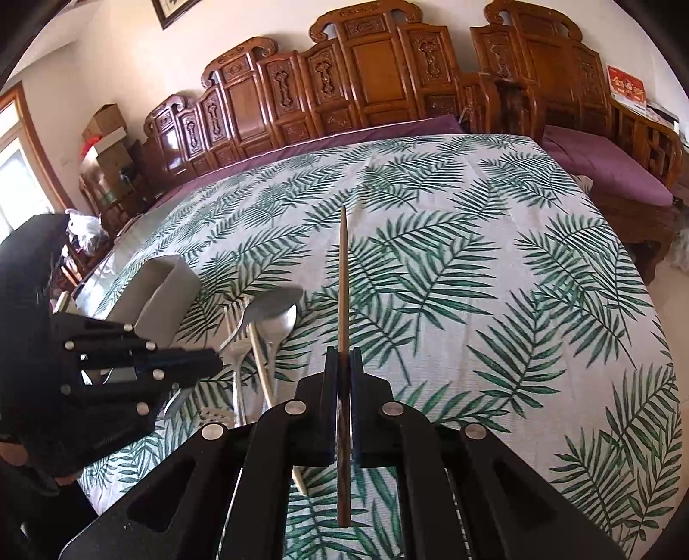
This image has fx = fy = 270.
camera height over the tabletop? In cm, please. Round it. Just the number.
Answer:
18
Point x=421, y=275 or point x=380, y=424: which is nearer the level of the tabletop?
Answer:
point x=421, y=275
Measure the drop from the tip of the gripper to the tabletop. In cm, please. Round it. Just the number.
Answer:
6
